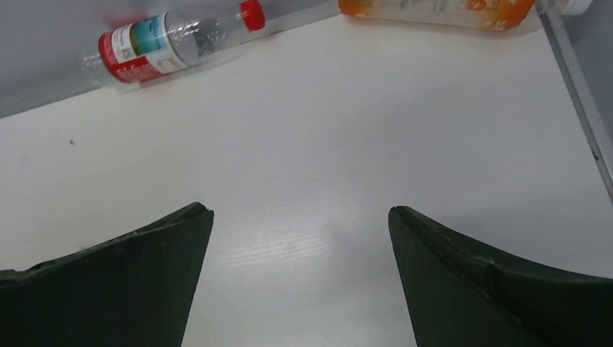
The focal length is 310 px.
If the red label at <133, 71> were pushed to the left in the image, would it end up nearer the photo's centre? no
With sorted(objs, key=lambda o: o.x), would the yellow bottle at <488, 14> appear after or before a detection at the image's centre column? after
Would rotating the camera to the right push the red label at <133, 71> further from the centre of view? yes
